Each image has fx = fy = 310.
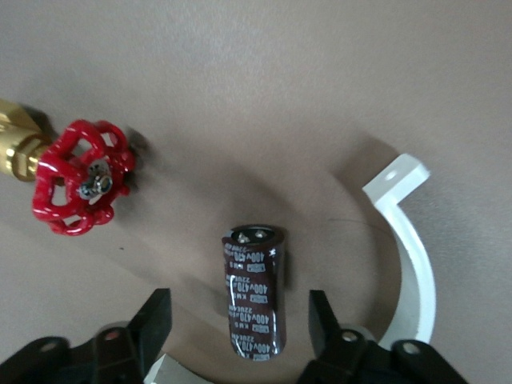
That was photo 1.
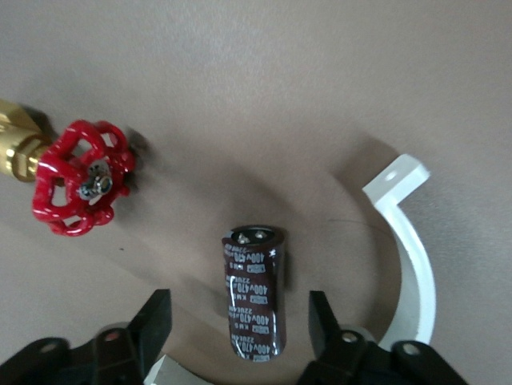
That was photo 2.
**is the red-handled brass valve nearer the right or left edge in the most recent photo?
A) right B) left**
B) left

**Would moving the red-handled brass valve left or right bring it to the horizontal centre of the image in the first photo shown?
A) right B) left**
A) right

